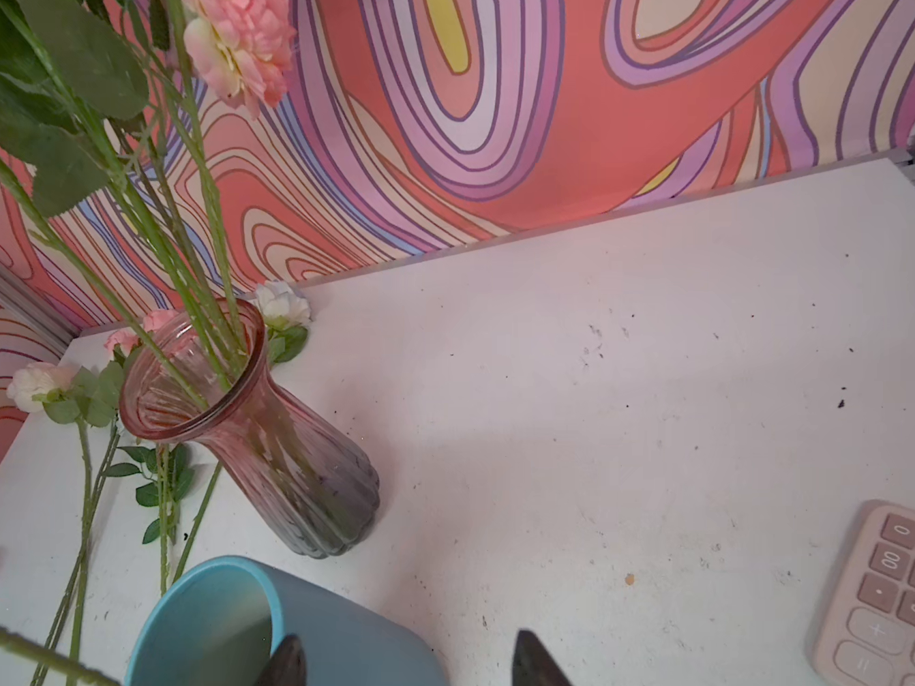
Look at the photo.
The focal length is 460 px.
Input: Assuming x increases rightward, does the blue cup at <223, 617> have a smaller x-coordinate than the image's centre pixel?
Output: Yes
Input: A person stands across from the camera looking straight at it. To that person, is the blue cup at <223, 617> on the left or right side of the calculator at <905, 629>?
Output: Right
